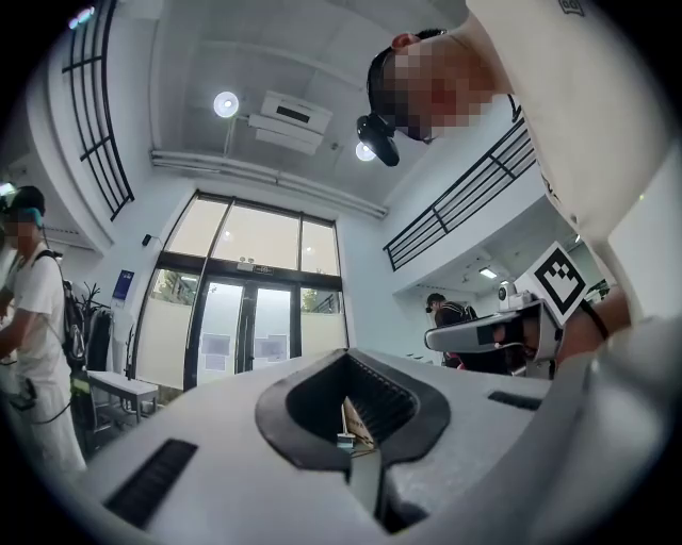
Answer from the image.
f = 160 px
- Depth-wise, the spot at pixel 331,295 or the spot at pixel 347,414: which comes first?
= spot at pixel 347,414
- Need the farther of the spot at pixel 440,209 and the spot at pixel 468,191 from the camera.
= spot at pixel 440,209
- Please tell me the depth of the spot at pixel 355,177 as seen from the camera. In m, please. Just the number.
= 4.18
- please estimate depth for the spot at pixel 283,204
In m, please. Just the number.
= 3.65
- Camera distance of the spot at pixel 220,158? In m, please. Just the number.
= 2.50
